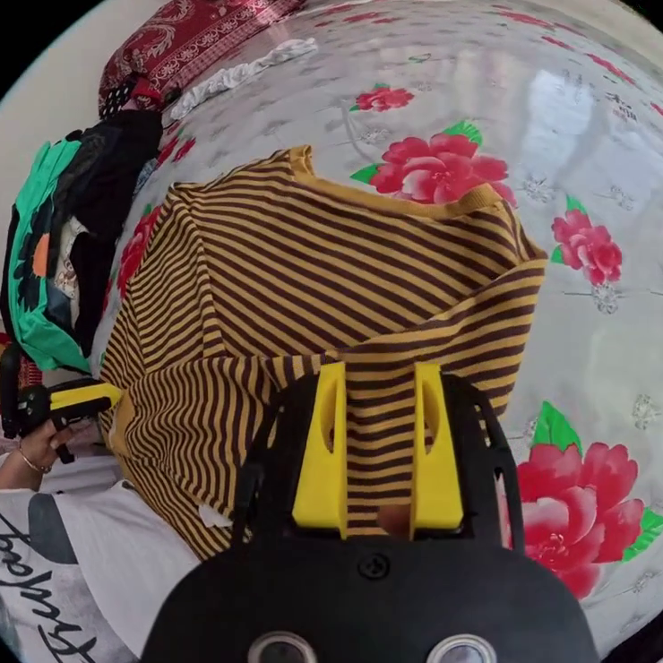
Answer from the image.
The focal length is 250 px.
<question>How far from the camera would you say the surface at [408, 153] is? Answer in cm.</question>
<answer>It's about 22.6 cm away.</answer>
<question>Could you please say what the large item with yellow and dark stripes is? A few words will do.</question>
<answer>A striped long-sleeved top</answer>
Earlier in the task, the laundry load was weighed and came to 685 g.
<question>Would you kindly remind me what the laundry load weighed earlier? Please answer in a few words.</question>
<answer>It weighed 685 g</answer>
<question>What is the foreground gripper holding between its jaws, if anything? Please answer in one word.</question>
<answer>Nothing</answer>
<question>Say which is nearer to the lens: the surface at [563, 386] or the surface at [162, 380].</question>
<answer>Pretty sure it's the surface at [563, 386].</answer>
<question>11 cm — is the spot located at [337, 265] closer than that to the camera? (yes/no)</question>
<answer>No</answer>
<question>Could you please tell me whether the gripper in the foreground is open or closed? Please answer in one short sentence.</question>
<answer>The gripper is open.</answer>
